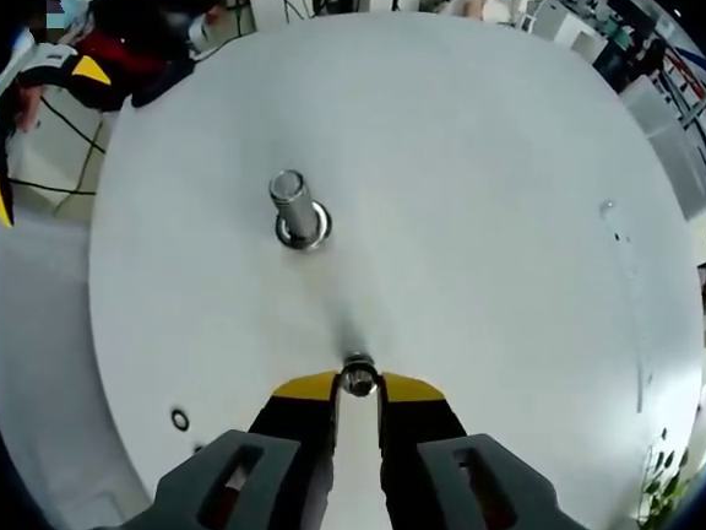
Pixel column 179, row 368 vs pixel column 463, row 176, which is nearer the lens?
pixel column 179, row 368
distance from pixel column 463, row 176 to pixel column 468, row 367? Report lengths in cm. Just the number.
15.2
Camera distance of pixel column 468, row 367? Report lengths in cm. Just the number.
16.0
Depth-wise, pixel column 194, row 107 or pixel column 163, row 414: which comes first?
pixel column 163, row 414
How far does the camera sit from pixel column 195, row 157? Report lengths in cm. Just the number.
20.0
How far away does pixel column 550, row 204 sit from the point where this was shot? Report lengths in cm. Just the number.
19.4
Distance between pixel column 179, row 368 and pixel column 163, row 414 please
Report lengths in cm. Just the number.
5.0
